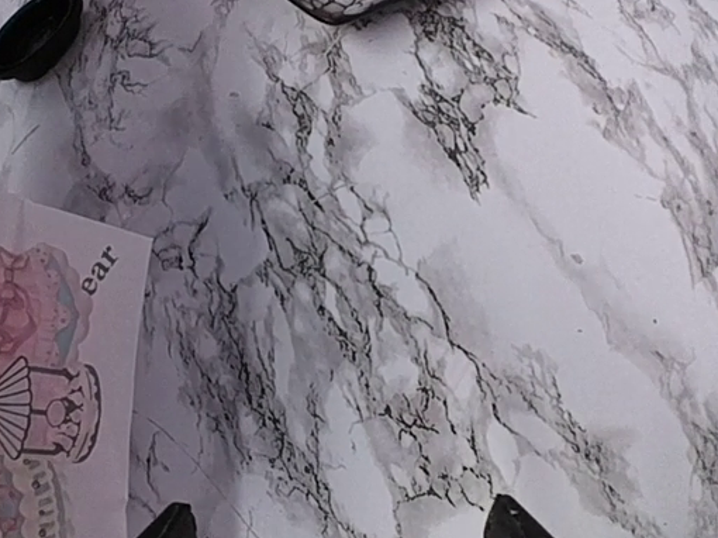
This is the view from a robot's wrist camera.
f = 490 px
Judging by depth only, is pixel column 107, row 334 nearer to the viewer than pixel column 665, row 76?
Yes
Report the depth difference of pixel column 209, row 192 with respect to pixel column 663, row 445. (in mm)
54 millimeters
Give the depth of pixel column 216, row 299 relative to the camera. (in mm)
228 millimeters
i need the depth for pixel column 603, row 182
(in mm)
221 millimeters
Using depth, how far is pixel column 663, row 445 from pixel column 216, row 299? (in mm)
227 millimeters
